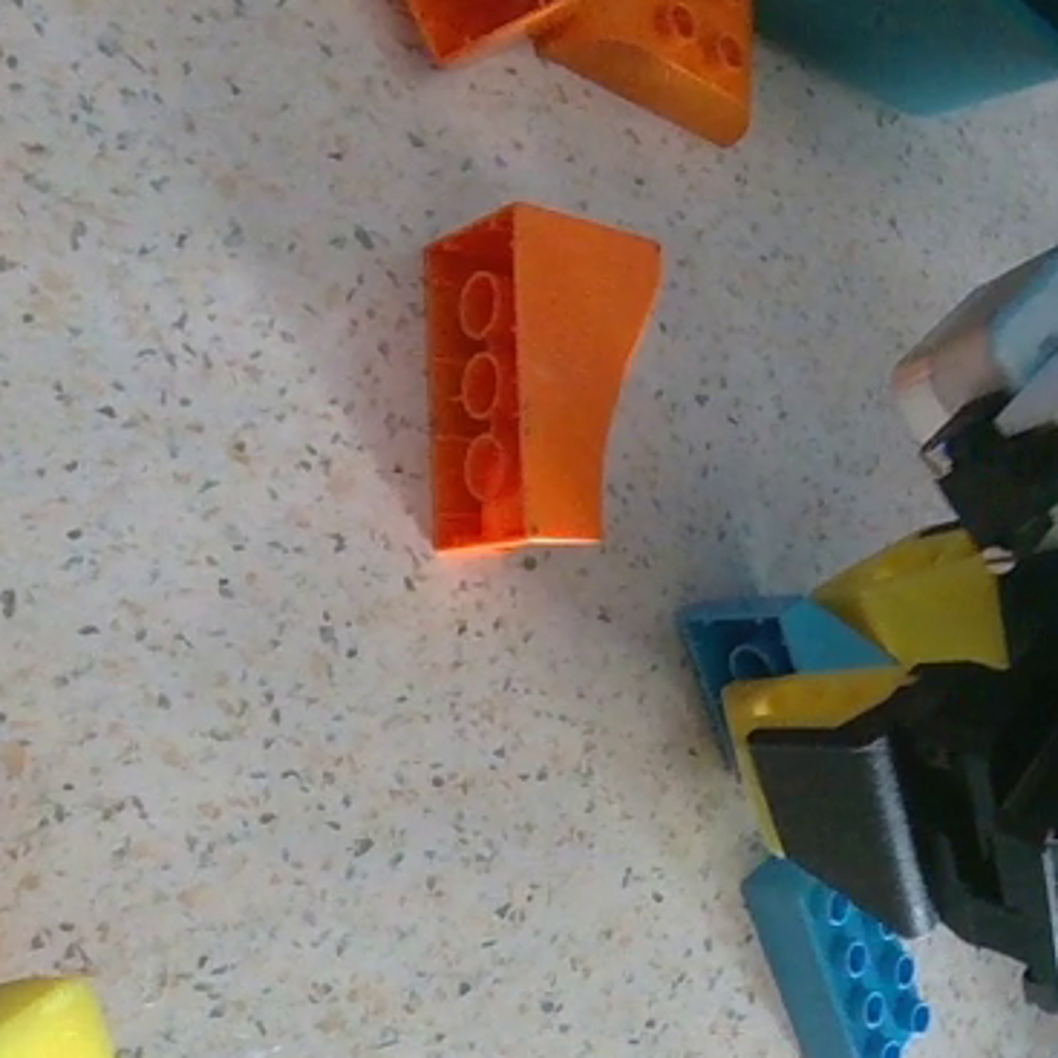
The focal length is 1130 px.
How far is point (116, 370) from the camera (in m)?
0.188
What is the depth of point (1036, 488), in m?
0.174
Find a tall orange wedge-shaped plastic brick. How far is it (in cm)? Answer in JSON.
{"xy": [537, 295], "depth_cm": 21.1}
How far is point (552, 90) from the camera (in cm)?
25.5
